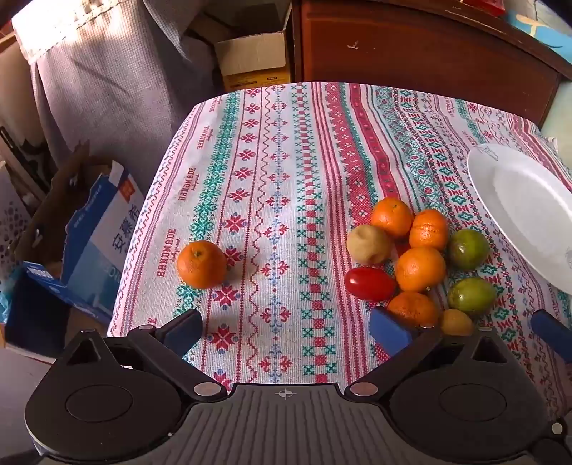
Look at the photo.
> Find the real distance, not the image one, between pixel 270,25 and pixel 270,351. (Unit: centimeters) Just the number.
74.3
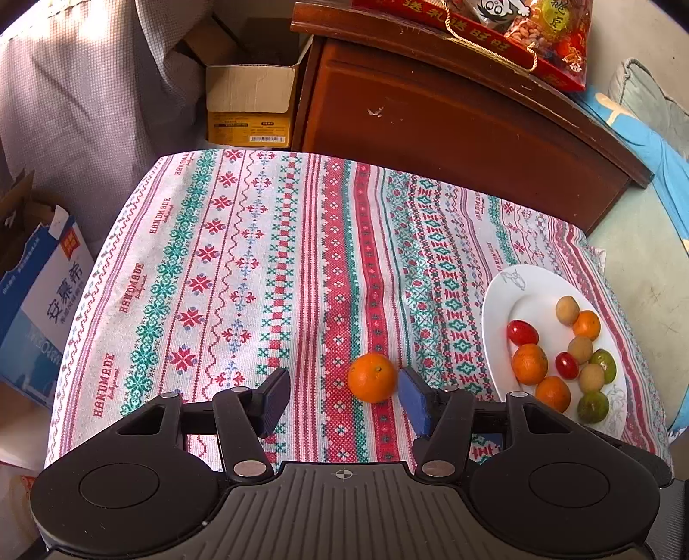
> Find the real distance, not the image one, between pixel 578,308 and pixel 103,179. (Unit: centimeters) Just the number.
59.9
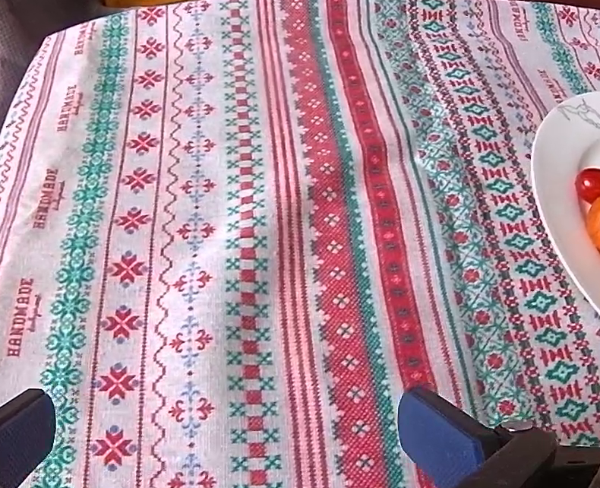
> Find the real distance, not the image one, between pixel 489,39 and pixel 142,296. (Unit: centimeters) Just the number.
28.8
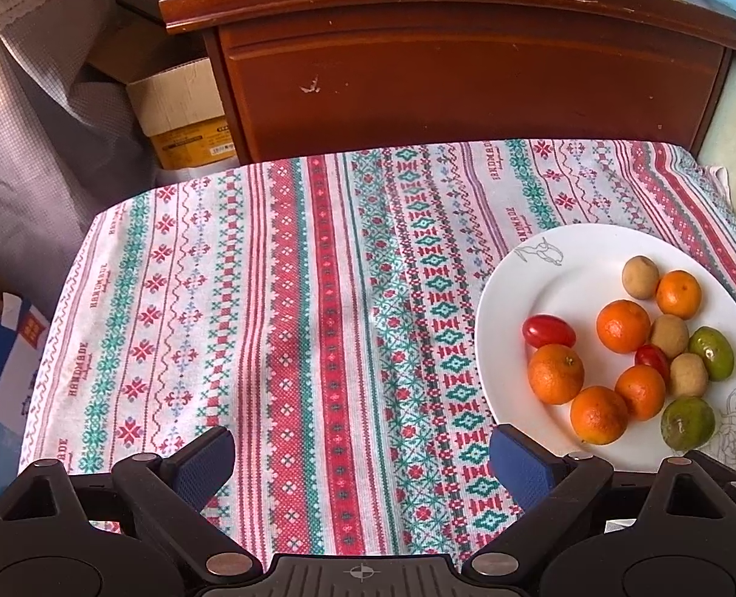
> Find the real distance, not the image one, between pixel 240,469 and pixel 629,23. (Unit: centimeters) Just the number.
40.9
